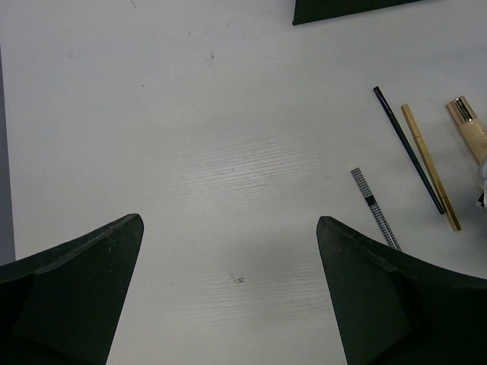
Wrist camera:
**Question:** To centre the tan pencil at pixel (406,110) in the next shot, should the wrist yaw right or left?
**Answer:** right

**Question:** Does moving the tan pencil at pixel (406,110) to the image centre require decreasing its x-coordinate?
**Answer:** yes

